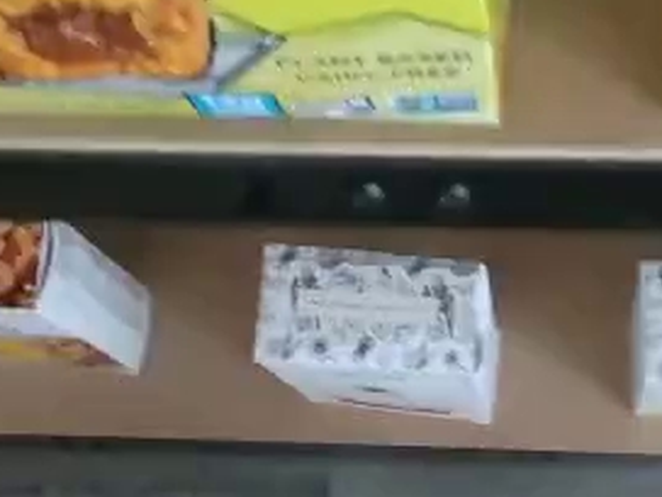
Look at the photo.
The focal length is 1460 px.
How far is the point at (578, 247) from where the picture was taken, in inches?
38.6 in
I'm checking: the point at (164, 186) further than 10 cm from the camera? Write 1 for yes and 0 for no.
1
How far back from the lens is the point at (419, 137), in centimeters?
32.3 cm
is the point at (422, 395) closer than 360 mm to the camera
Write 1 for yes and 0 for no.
0
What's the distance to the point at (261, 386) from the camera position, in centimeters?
99.3 cm
